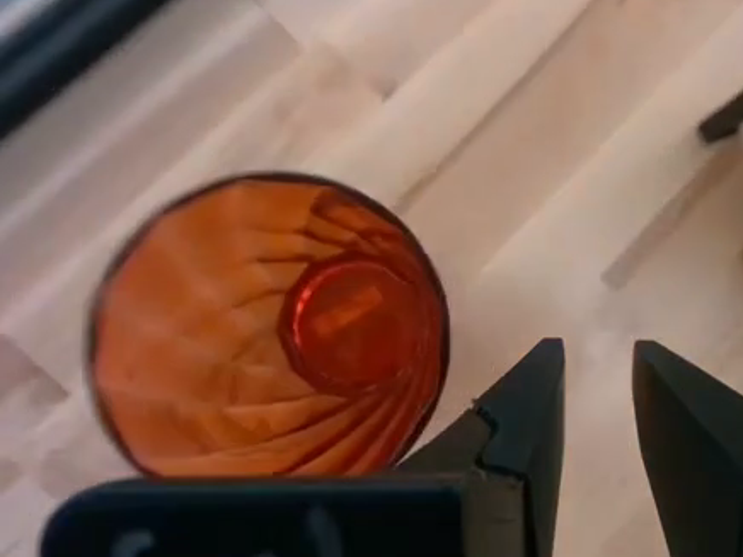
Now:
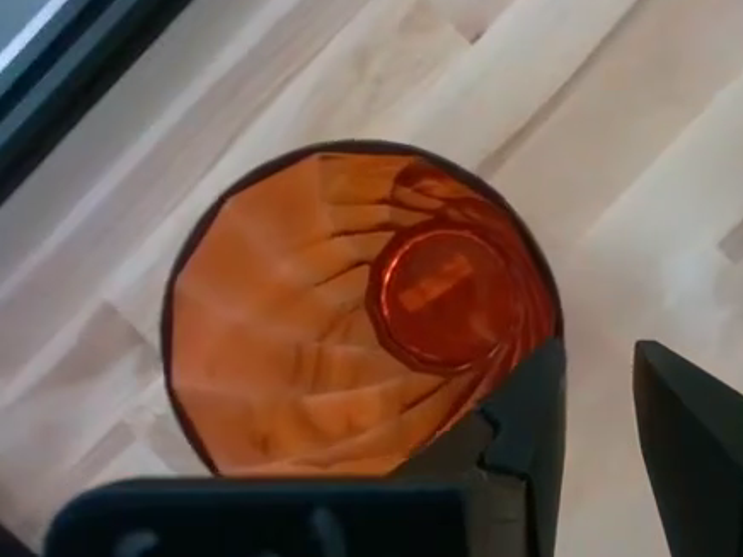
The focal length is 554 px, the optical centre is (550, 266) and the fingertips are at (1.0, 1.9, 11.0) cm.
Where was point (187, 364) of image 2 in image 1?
[110, 369]
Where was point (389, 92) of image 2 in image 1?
[305, 141]
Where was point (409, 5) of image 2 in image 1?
[329, 64]
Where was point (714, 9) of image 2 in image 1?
[596, 76]
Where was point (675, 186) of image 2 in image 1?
[564, 224]
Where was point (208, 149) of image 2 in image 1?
[127, 185]
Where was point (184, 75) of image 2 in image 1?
[105, 116]
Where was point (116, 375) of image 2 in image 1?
[6, 410]
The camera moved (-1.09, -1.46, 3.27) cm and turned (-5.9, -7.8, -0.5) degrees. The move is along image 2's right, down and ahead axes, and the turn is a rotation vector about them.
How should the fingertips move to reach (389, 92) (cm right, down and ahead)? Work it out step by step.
Same point in image 1: (305, 141)
Lens distortion: small
Without the rotation = (305, 141) rotated by (5.9, 7.8, 0.5) degrees = (386, 85)
Parallax in y = 85 - 92 = -7 px, too small to triangulate
Estimated depth ≈ 26.0 cm
Right of the camera = (x - centre x) * depth / focal length = (389 - 550) * 26.0 / 554 = -7.6 cm
Down from the camera = (y - centre y) * depth / focal length = (92 - 266) * 26.0 / 554 = -8.2 cm
From the fingertips = (right, down, depth) - fingertips = (-7.6, -8.2, 26.0) - (1.0, 1.9, 11.0) = (-8.6, -10.1, 15.0) cm
Between the fingers? no
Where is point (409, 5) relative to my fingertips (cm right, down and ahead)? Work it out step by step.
Same point in image 1: (329, 64)
Lens distortion: small
Without the rotation = (329, 64) rotated by (5.9, 7.8, 0.5) degrees = (407, 6)
Parallax in x = 407 - 409 = -2 px, too small to triangulate
Estimated depth ≈ 26.1 cm
Right of the camera = (x - centre x) * depth / focal length = (409 - 550) * 26.1 / 554 = -6.6 cm
Down from the camera = (y - centre y) * depth / focal length = (5 - 266) * 26.1 / 554 = -12.3 cm
From the fingertips = (right, down, depth) - fingertips = (-6.6, -12.3, 26.1) - (1.0, 1.9, 11.0) = (-7.6, -14.2, 15.1) cm
Between the fingers? no
